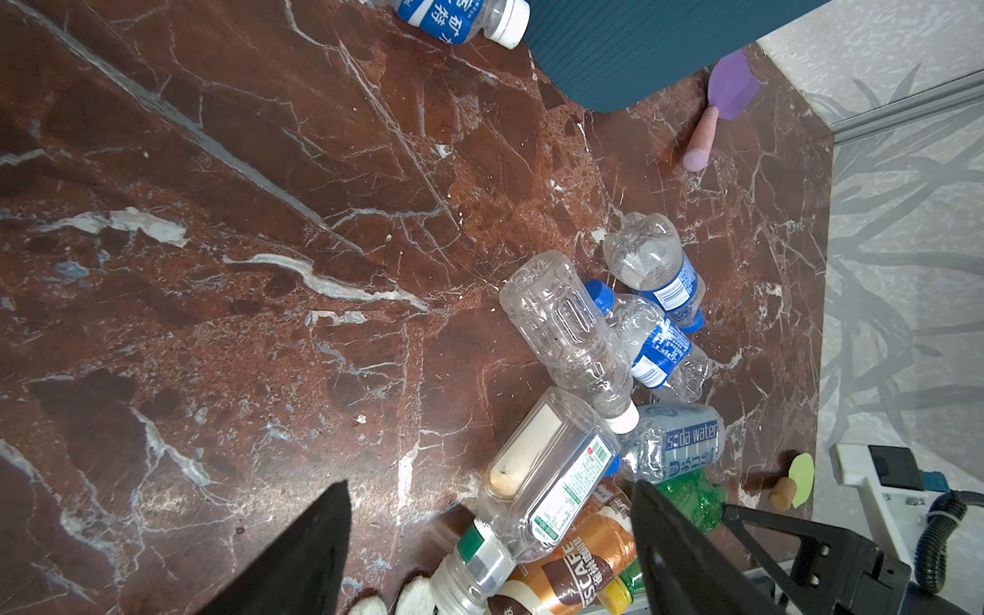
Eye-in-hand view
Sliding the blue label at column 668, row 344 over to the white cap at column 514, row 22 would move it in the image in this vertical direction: up.
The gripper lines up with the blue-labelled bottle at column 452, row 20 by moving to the left.
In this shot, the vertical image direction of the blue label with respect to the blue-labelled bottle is down.
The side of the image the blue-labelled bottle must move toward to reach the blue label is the right.
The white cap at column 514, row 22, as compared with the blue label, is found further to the left in the image.
